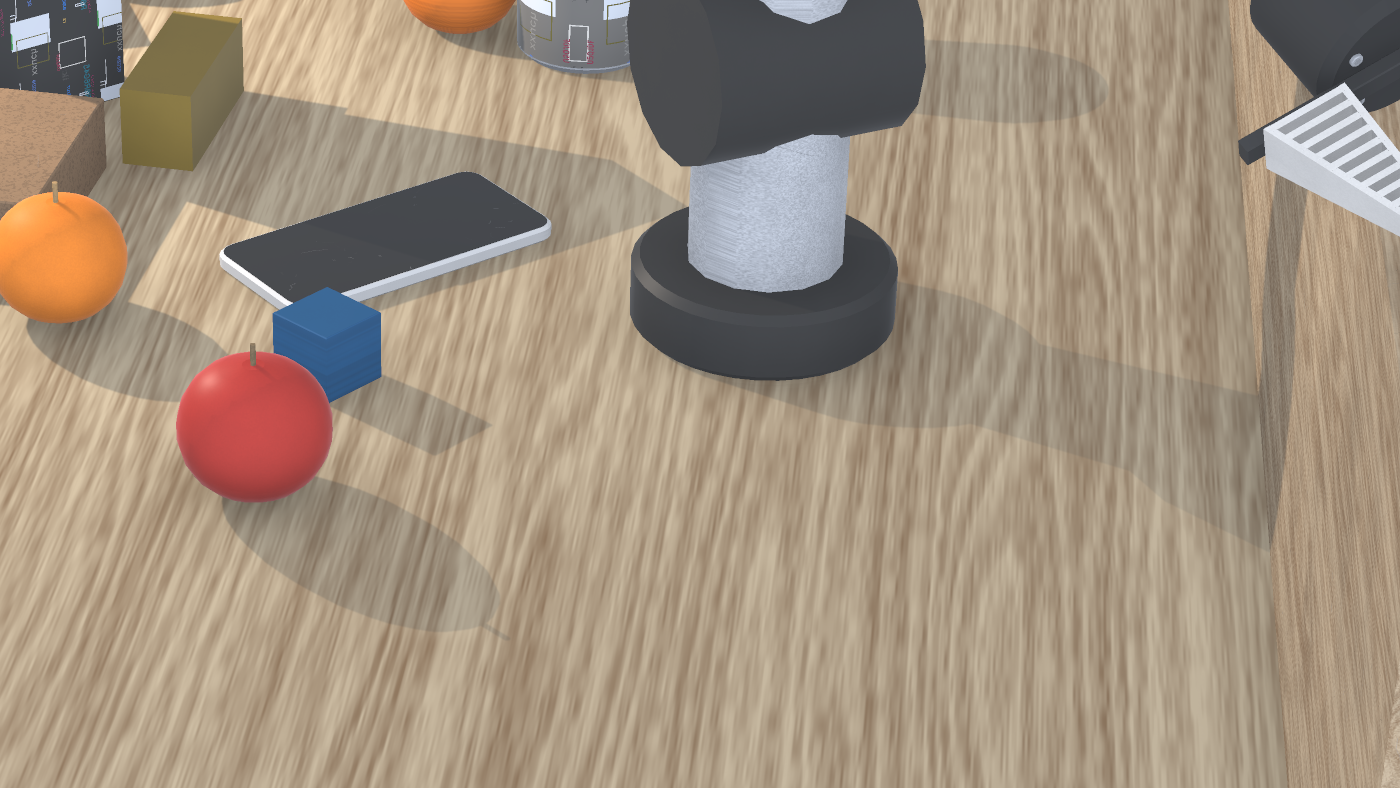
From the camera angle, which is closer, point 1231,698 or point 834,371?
point 1231,698

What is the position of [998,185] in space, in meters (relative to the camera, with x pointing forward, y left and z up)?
(2.056, -0.154, 0.107)

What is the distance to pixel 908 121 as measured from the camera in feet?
6.944

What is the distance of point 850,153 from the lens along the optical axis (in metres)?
2.081

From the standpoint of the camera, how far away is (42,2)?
6.728 feet

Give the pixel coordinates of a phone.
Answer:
(387, 241)

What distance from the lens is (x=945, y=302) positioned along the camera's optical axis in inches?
76.59

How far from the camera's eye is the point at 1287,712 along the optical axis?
1628mm

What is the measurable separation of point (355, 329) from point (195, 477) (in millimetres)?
121

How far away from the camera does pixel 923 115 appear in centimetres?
212.3

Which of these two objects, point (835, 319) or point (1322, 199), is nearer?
point (1322, 199)

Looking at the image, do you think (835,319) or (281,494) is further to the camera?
(835,319)

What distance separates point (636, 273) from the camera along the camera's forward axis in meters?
1.894

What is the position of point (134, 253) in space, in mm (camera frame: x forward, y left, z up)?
(1960, 278, 69)

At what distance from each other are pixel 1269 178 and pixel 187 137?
547mm

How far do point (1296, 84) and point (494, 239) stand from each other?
0.413 metres

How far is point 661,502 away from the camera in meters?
1.776

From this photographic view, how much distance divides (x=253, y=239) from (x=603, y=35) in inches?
10.69
